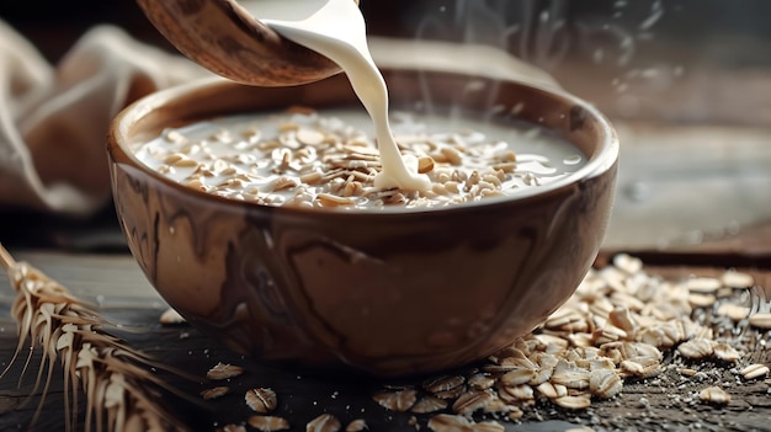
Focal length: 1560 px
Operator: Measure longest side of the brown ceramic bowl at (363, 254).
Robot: Approximately 12.6 centimeters
